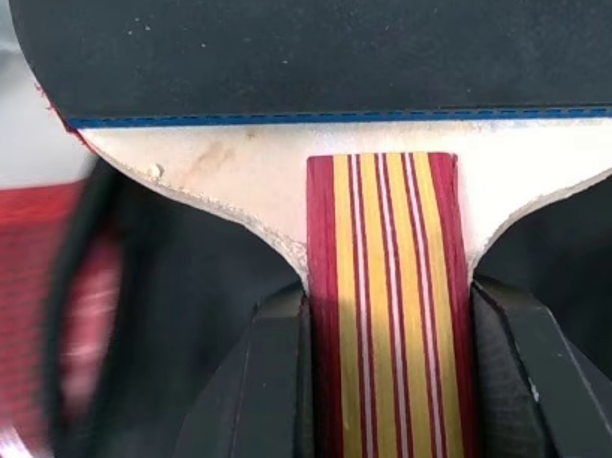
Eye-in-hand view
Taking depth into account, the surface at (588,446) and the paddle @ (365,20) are 3 inches apart.
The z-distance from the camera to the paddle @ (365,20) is 4 inches.
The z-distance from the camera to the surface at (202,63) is 4 inches.
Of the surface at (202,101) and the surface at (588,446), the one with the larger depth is the surface at (202,101).
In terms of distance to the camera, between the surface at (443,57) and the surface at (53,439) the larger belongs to the surface at (53,439).
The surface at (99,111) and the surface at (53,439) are 4 inches apart.
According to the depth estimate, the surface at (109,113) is 4 inches from the camera.
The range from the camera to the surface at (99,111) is 4 inches.
